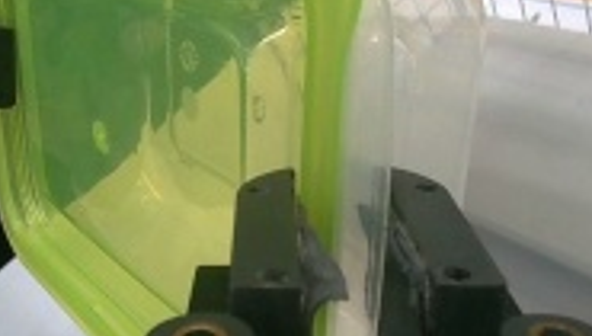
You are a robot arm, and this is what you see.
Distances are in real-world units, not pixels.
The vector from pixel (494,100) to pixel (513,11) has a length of 3 inches.
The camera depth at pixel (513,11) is 19 inches.
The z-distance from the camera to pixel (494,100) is 17 inches.
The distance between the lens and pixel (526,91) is 17 inches.
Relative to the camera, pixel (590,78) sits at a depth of 17 inches.
